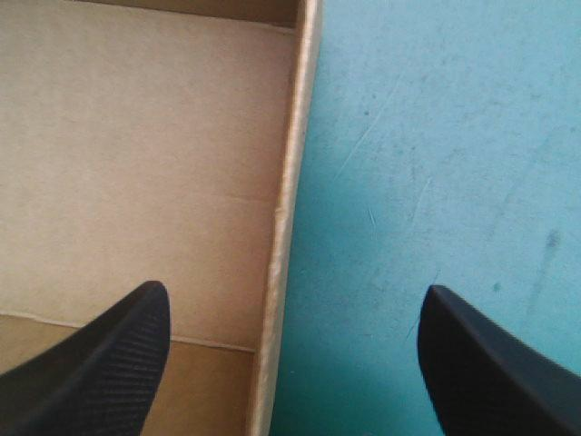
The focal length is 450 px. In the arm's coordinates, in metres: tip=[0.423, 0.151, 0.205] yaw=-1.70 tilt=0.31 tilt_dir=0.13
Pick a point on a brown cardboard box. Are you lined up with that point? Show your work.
Brown cardboard box: pixel (154, 122)
Spot straight below the gripper: (309, 242)
Offset right in the picture ≈ -0.085 m
Offset up in the picture ≈ 0.064 m
Picture right, in the arm's axes = (cos(yaw), sin(yaw)) = (cos(-1.70), sin(-1.70)) = (-0.129, -0.992)
Picture up, in the arm's axes = (-sin(yaw), cos(yaw)) = (0.992, -0.129)
Move = offset right × picture right + offset up × picture up = -0.085 × (-0.129, -0.992) + 0.064 × (0.992, -0.129) = (0.074, 0.076) m
Goal = tip + move = (0.423, 0.151) + (0.074, 0.076) = (0.497, 0.227) m
Distance to move = √(0.074² + 0.076²) = 0.106 m
Lined up (within 0.02 m)? 0.106 ≥ 0.02, so no
